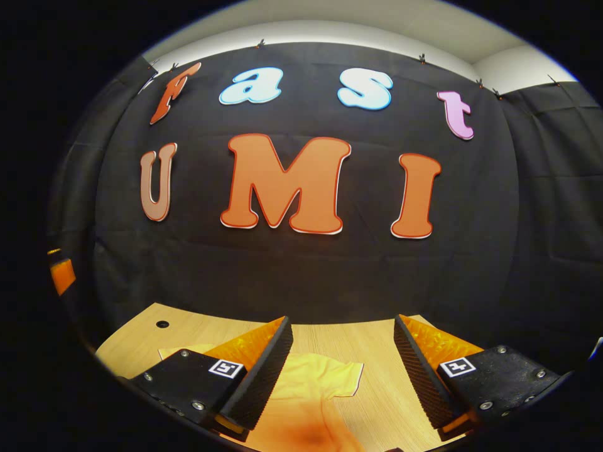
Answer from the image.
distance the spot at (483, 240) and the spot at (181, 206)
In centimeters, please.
108 centimeters
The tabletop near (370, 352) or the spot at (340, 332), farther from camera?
the spot at (340, 332)
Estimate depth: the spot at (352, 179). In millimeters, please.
514 millimeters
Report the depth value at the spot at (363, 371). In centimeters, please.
34 centimeters
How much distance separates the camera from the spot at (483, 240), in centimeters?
54 centimeters
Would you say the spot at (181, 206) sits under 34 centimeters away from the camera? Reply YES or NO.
NO
